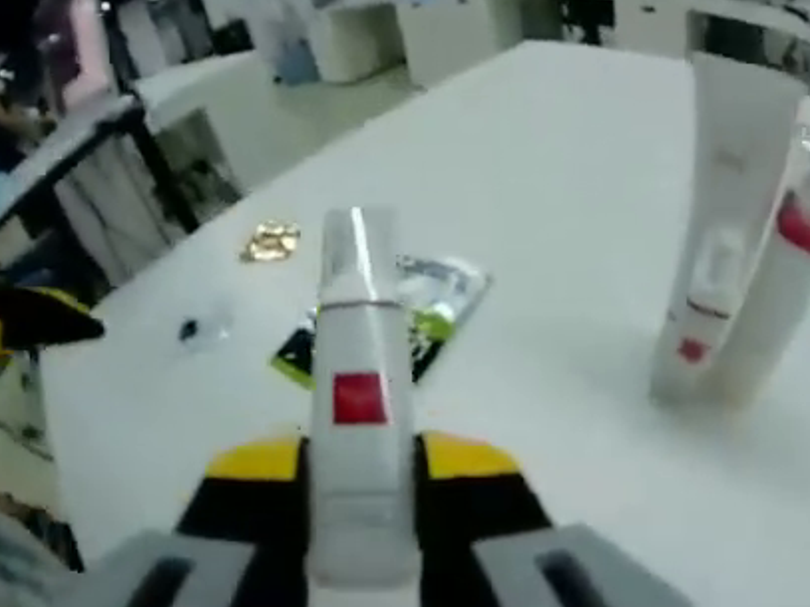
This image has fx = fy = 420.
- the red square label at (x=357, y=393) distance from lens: 10.8 cm
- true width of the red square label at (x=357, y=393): 1.3 cm
